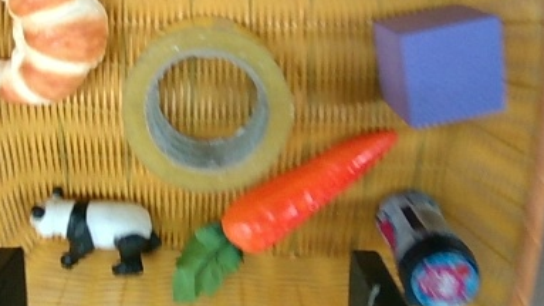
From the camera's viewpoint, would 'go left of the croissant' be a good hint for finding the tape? no
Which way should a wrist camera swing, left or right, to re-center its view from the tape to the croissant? left
